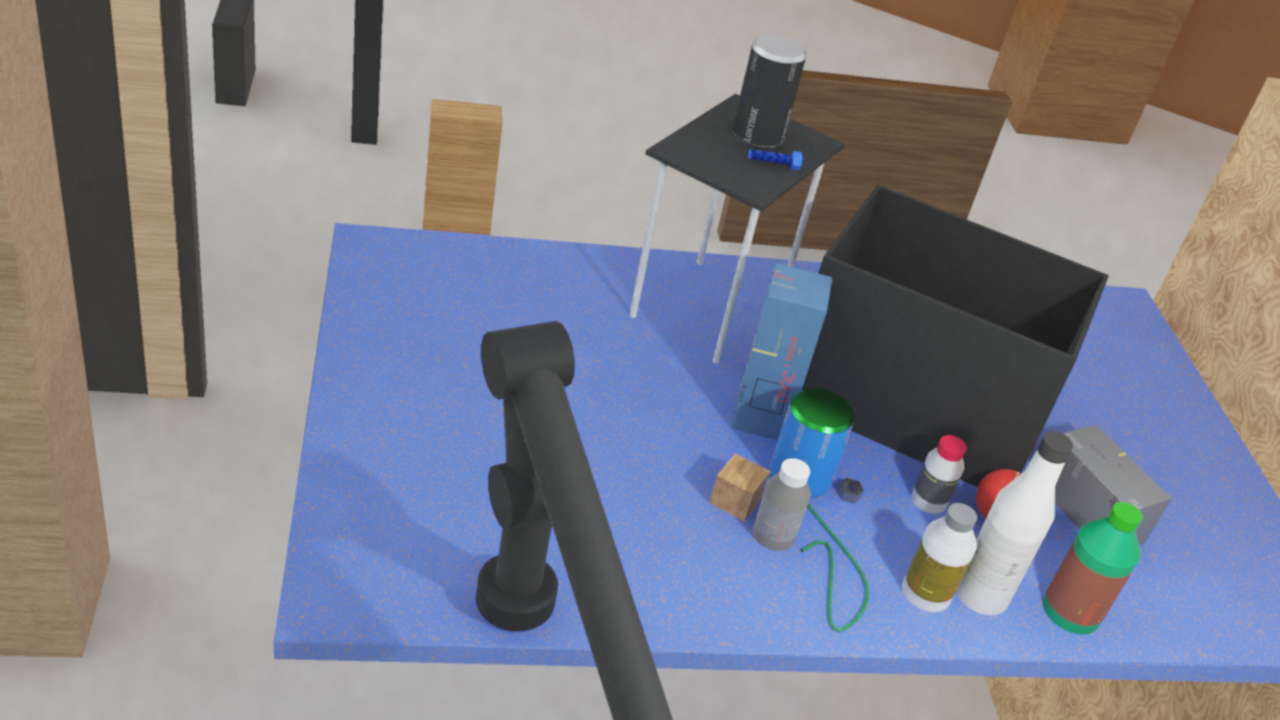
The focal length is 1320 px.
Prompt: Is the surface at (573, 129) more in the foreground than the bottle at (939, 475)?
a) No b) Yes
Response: a) No

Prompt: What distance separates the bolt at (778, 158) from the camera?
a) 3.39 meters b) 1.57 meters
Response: b) 1.57 meters

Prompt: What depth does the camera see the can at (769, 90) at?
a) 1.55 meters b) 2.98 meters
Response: a) 1.55 meters

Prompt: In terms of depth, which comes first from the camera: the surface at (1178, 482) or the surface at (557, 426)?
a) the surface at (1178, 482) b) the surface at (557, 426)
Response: b) the surface at (557, 426)

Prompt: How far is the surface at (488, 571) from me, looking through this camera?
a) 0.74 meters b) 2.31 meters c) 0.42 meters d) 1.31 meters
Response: d) 1.31 meters

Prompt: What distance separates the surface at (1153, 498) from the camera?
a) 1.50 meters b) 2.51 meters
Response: a) 1.50 meters

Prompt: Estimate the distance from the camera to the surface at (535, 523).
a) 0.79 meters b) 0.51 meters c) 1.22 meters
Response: c) 1.22 meters

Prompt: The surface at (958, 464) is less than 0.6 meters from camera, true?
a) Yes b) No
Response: b) No

